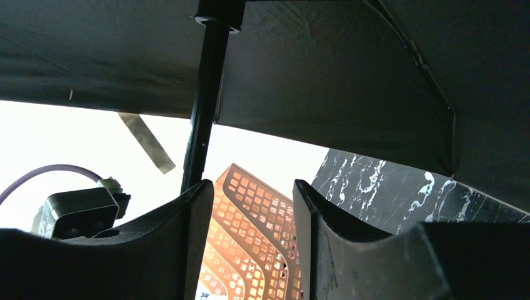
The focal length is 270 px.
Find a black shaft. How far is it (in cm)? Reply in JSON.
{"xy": [215, 35], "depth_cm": 13.2}
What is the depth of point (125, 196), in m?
0.230
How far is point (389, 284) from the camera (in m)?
0.046
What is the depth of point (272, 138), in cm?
86.7
